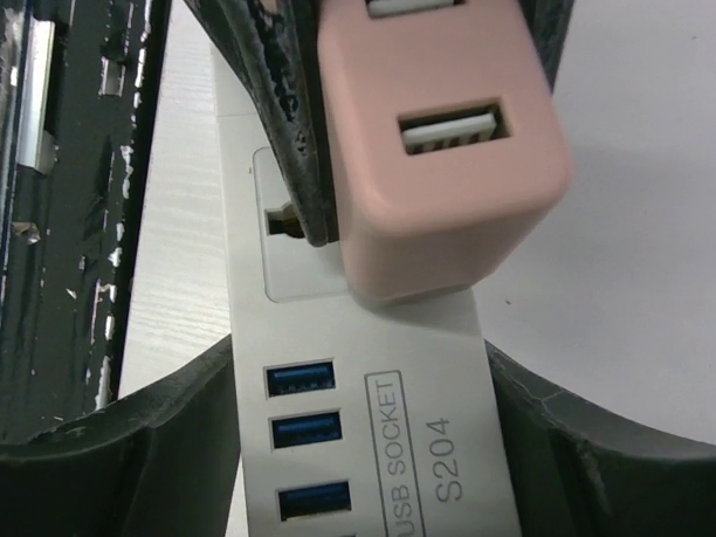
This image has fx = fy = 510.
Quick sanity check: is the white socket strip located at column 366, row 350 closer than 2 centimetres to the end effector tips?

no

